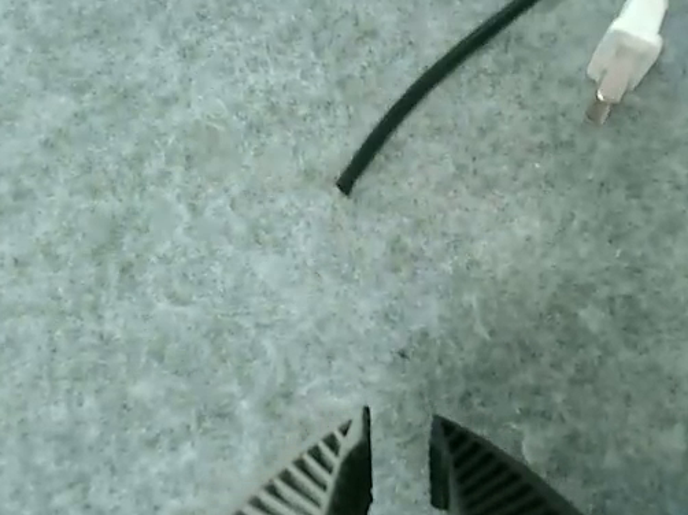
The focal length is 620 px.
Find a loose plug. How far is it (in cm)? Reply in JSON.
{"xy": [625, 44], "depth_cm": 14.2}
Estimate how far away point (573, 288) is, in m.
0.147
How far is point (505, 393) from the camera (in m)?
0.143
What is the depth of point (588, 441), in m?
0.139
